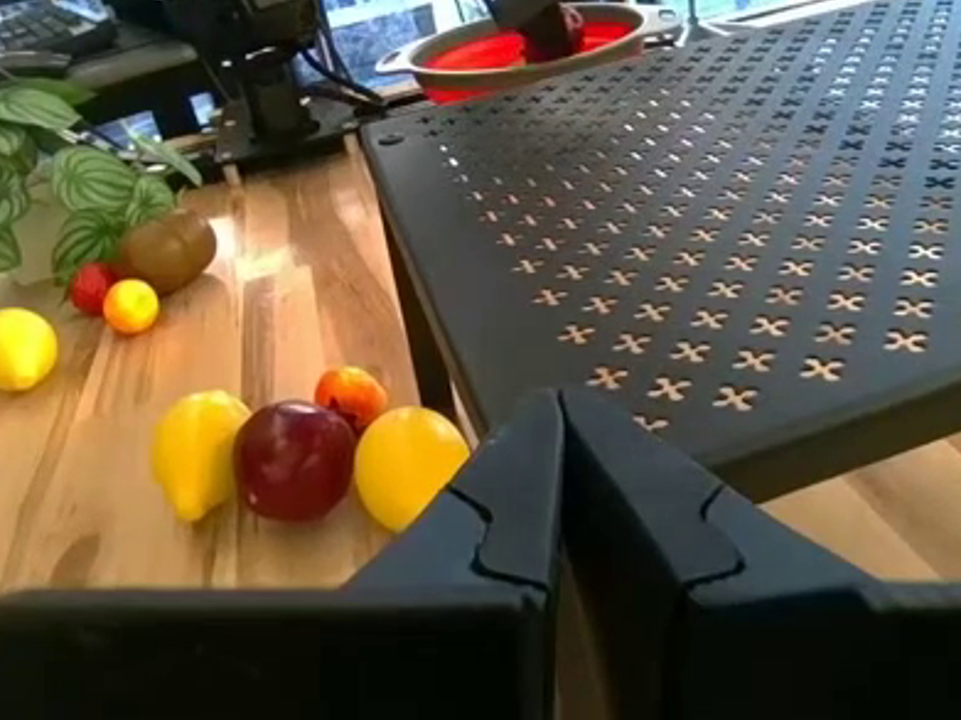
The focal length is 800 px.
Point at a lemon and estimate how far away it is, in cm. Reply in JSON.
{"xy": [15, 337], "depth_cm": 45.2}
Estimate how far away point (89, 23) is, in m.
1.157
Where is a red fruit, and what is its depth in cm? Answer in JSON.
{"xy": [293, 438], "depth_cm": 30.4}
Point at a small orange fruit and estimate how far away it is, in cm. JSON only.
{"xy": [129, 313], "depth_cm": 49.2}
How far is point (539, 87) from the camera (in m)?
0.303
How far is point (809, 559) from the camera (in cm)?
6.1
